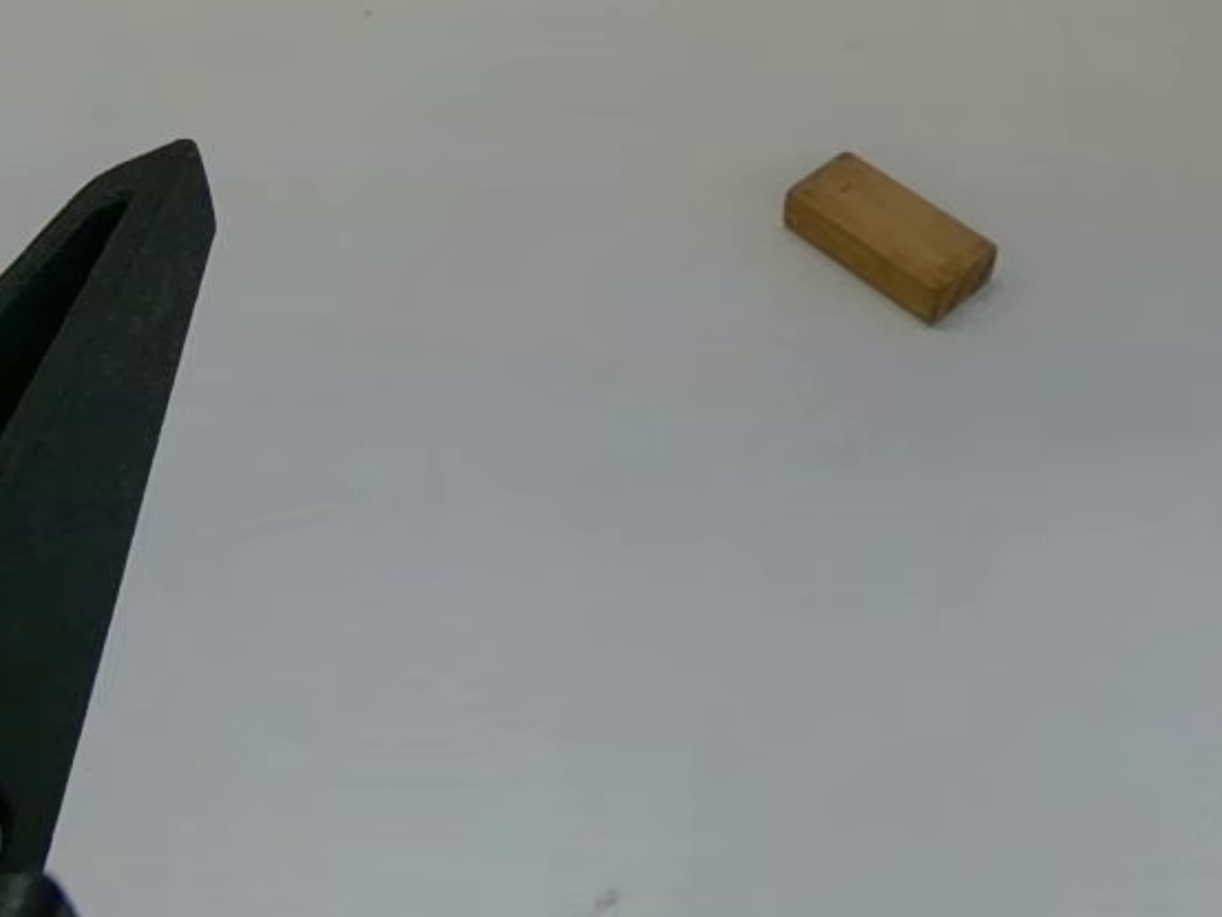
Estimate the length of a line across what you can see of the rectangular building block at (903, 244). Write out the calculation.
Real size ≈ 5.9 cm
Opposite edges: (805, 177), (974, 294)
Apparent size = √((974 - 805)² + (294 - 177)²) = 206 px
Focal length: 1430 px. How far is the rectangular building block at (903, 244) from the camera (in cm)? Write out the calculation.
Depth = focal length × real size / apparent size = 1430 × 5.9 / 206 = 41.0 cm
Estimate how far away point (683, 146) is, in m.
0.446
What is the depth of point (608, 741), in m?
0.298
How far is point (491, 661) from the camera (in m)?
0.312
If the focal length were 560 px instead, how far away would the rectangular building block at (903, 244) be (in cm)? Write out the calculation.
Depth = focal length × real size / apparent size = 560 × 5.9 / 206 = 16.0 cm
